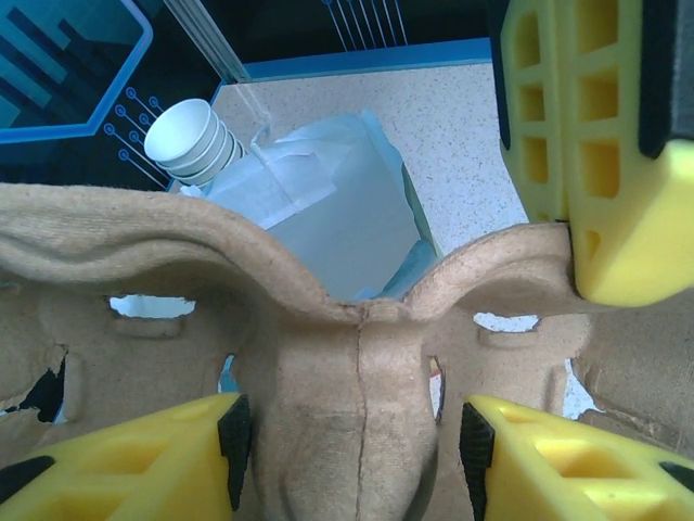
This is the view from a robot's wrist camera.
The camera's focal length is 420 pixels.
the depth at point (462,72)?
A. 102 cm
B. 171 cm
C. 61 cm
C
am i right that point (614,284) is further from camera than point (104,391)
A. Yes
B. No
B
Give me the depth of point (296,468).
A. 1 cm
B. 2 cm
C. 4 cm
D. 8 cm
D
